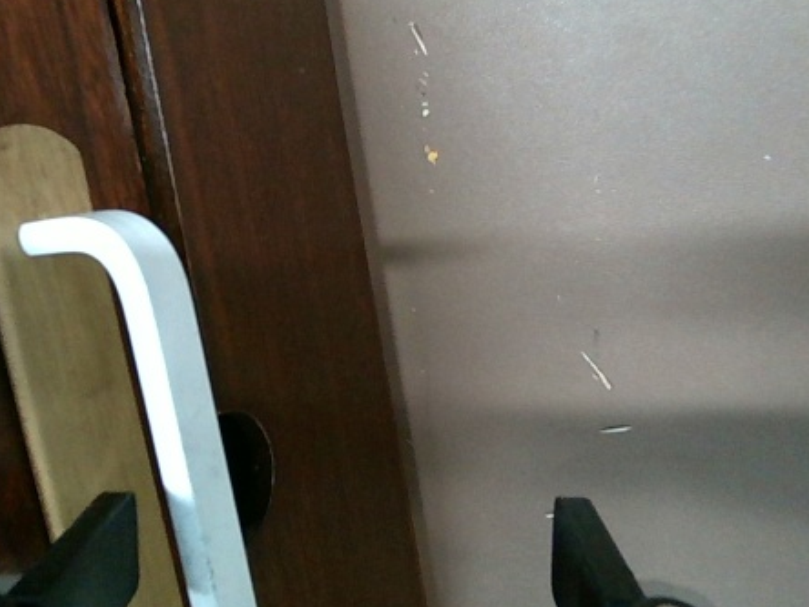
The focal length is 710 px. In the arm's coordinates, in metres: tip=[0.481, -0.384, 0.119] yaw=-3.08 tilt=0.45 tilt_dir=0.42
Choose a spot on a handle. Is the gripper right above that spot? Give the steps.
Handle: at (170, 401)
Going straight down, the gripper lands at: (501, 330)
Error right in the picture ≈ -0.027 m
Error up in the picture ≈ 0.035 m (measured in the arm's xy plane; from this camera angle, the point appears below the landing spot)
Picture right, in the arm's axes = (cos(yaw), sin(yaw)) = (cos(-3.08), sin(-3.08)) = (-0.998, -0.062)
Picture up, in the arm's axes = (-sin(yaw), cos(yaw)) = (0.062, -0.998)
Move = error right × picture right + error up × picture up = -0.027 × (-0.998, -0.062) + 0.035 × (0.062, -0.998) = (0.029, -0.033) m
New position = tip + move = (0.481, -0.384) + (0.029, -0.033) = (0.510, -0.417) m
Distance to move = √(0.029² + (-0.033)²) = 0.044 m
Lined up (within 0.02 m)? 0.044 ≥ 0.02, so no
